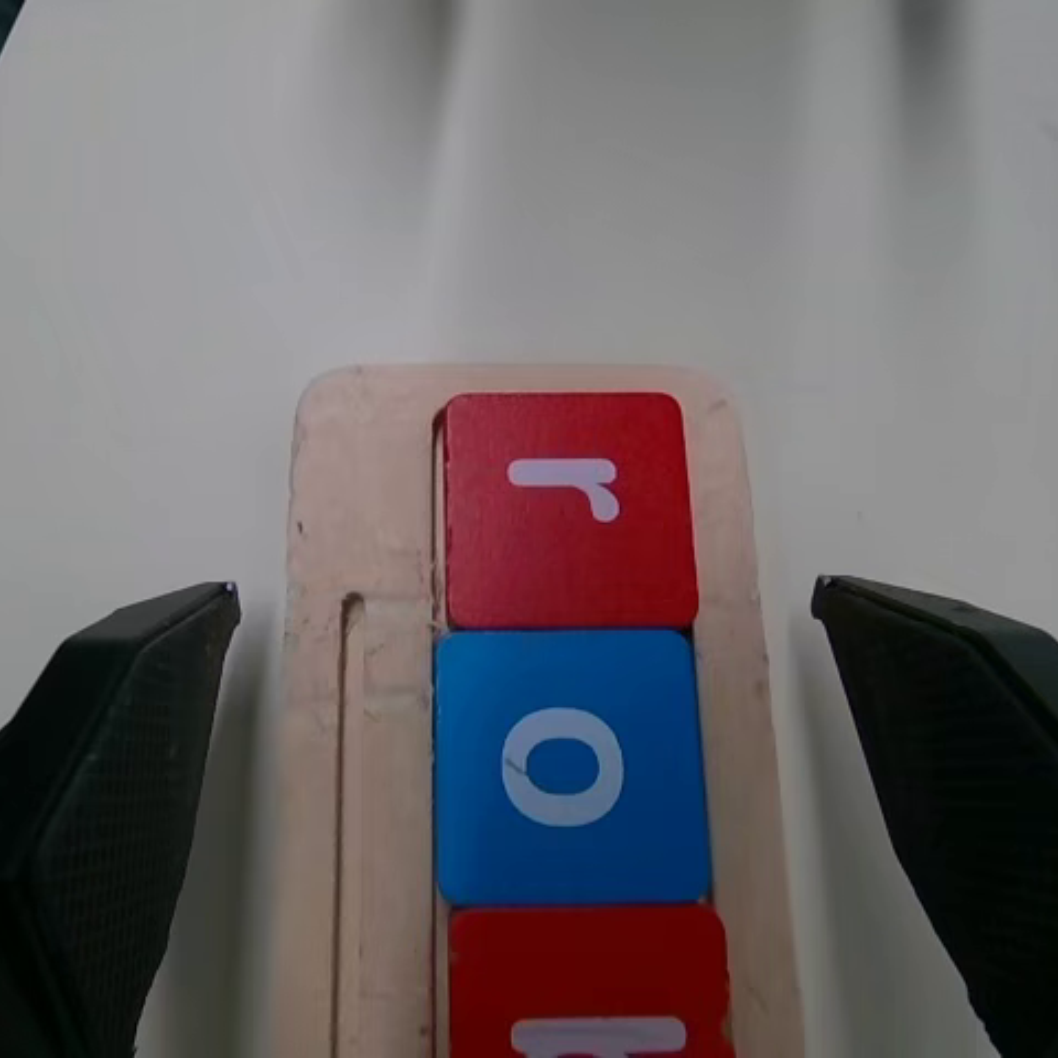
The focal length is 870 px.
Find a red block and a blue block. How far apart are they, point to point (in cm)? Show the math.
Red block: at (567, 483), depth ≈ 10.5 cm
Blue block: at (571, 792), depth ≈ 9.4 cm
Offset in the image plane ≈ 3.4 cm
Depth offset = 10.5 − 9.4 = 1.1 cm
Total distance = √(offset in the image plane² + depth offset²) = √(3.4² + 1.1²) = 3.6 cm
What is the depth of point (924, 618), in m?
0.081
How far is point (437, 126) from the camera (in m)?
0.158
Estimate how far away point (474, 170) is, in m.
0.156
